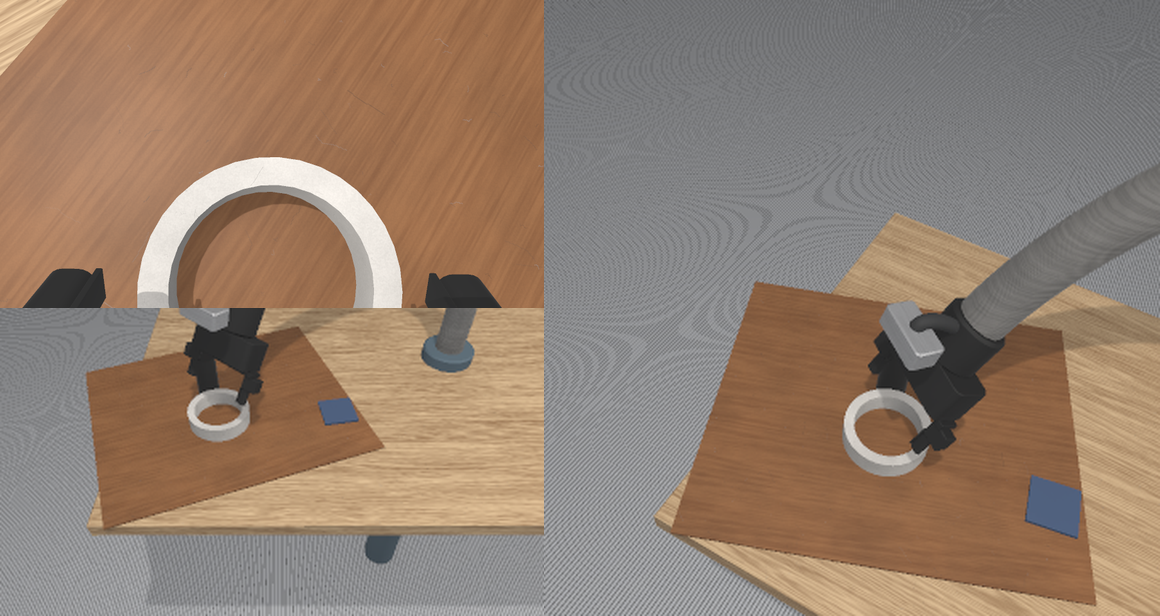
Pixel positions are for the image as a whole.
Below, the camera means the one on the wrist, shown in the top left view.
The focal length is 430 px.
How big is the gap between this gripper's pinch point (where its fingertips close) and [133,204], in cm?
9.2

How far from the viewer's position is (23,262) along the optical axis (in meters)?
0.18

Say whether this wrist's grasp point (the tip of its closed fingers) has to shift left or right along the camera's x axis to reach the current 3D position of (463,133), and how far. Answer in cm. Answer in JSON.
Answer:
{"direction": "right", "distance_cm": 9.1}

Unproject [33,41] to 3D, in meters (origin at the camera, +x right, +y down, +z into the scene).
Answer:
(-0.107, -0.050, 0.194)

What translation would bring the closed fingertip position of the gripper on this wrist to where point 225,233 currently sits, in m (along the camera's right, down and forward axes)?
(-0.018, -0.001, 0.071)

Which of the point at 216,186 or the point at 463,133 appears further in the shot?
the point at 463,133

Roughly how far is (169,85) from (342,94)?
8.0 cm

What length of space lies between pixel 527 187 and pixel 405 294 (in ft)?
0.26

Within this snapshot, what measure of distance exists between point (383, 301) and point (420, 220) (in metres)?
0.05

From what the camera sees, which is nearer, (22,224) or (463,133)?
(22,224)

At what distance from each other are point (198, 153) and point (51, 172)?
6.2 cm

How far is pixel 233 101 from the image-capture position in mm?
197

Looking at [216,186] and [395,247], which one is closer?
[216,186]

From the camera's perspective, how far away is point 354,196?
0.17m

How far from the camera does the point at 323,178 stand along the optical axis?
169 millimetres

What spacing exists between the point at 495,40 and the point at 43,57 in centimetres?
21.4

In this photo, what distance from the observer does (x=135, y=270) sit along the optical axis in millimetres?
179

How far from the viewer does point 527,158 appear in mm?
205

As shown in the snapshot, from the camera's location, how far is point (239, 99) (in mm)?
198

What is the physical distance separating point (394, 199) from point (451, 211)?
1.07 inches

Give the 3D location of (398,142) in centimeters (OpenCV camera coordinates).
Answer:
(5.8, -0.5, 20.1)

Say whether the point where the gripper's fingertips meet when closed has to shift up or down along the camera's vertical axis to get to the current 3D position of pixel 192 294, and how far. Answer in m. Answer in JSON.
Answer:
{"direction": "down", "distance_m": 0.024}

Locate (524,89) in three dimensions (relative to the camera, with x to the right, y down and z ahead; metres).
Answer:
(0.123, -0.031, 0.212)

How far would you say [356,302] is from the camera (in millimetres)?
182

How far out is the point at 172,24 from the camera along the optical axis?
0.663ft
